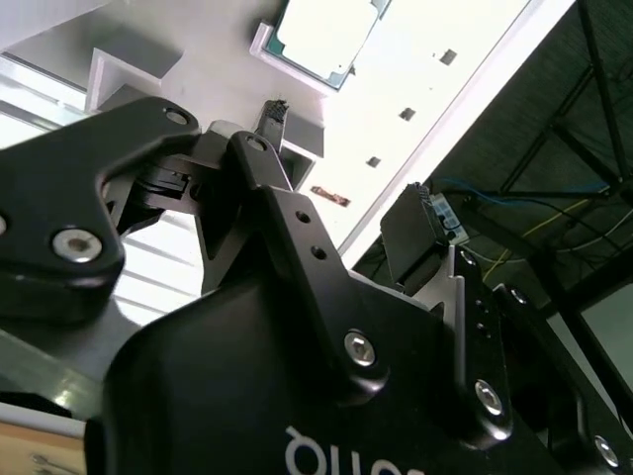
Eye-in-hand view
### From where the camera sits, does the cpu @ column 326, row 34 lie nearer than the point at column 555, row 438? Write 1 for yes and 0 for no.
0

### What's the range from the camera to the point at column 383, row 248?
55.7 inches.

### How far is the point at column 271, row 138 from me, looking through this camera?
5.1 inches.

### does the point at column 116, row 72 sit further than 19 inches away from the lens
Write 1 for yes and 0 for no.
0

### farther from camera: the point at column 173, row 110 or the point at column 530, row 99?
The point at column 530, row 99.

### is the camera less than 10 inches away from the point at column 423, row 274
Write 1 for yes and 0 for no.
1

